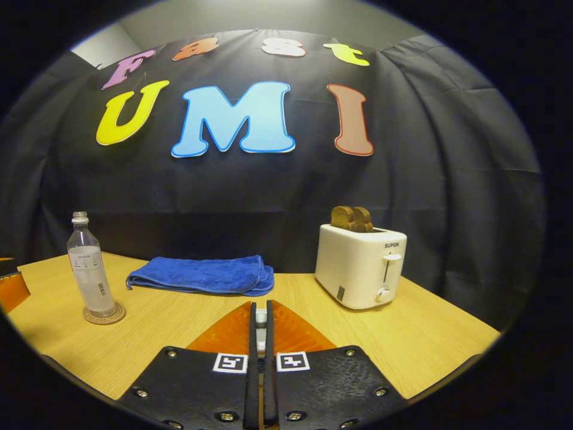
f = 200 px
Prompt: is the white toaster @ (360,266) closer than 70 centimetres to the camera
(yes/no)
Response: Yes

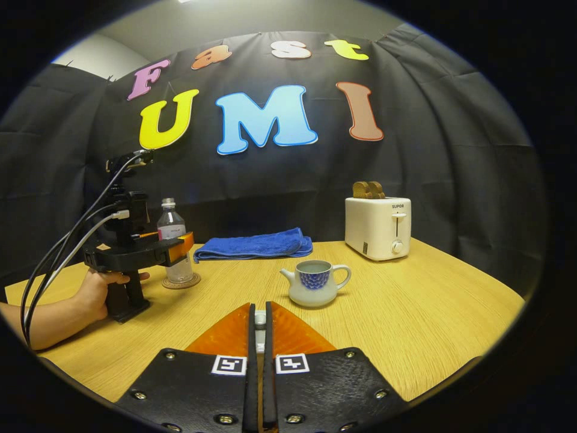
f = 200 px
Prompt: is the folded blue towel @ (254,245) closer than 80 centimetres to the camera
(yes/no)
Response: Yes

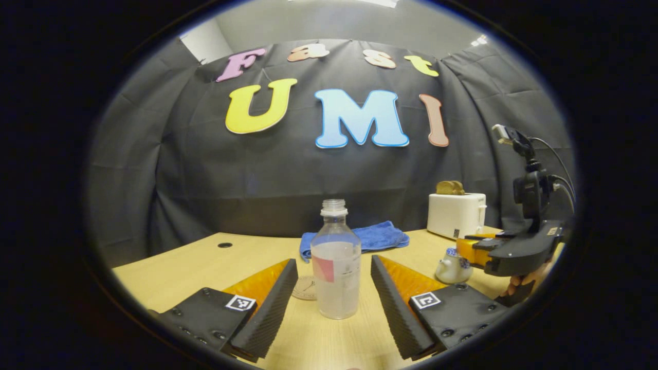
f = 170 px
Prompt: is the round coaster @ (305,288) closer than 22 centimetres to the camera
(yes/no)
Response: No

